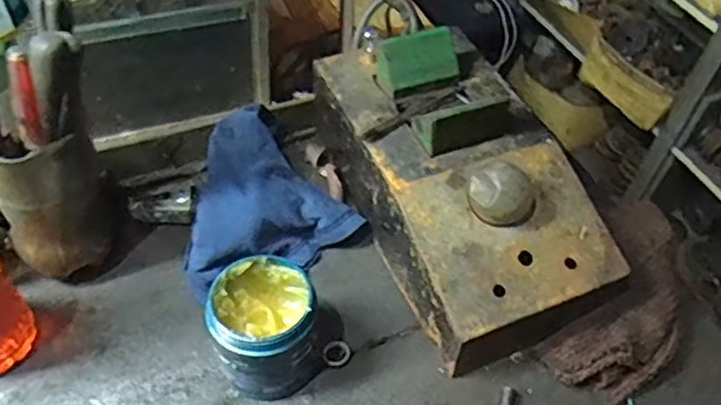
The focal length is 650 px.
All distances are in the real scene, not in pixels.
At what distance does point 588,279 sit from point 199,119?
457 millimetres

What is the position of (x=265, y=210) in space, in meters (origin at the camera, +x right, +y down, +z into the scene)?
(-0.093, 0.008, 0.639)

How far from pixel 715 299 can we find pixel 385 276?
1089 mm

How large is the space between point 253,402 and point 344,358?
0.301 feet

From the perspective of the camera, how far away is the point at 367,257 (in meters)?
0.688

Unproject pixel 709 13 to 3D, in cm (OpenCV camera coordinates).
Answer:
(68.5, -37.1, 128.2)

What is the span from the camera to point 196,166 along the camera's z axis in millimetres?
748

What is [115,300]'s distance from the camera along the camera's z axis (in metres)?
0.647

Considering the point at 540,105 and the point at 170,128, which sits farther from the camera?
the point at 540,105

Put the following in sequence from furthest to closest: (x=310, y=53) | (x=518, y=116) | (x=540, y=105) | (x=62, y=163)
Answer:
1. (x=540, y=105)
2. (x=310, y=53)
3. (x=518, y=116)
4. (x=62, y=163)

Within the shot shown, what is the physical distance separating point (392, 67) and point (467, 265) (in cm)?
21.6

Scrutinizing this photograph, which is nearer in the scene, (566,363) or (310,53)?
(566,363)

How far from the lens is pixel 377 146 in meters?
0.630

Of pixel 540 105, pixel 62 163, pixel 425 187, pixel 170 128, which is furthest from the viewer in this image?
pixel 540 105

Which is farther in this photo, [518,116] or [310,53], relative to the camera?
[310,53]

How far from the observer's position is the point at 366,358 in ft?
2.033

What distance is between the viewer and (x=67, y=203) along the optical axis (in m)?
0.578

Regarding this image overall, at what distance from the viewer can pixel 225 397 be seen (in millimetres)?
588

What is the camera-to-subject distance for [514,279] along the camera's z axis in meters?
0.581

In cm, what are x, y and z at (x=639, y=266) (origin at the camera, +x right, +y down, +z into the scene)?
(28.1, 6.5, 65.6)

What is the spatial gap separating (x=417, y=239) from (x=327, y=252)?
0.432ft

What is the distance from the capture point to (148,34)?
0.676 m

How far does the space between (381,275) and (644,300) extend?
26.1cm
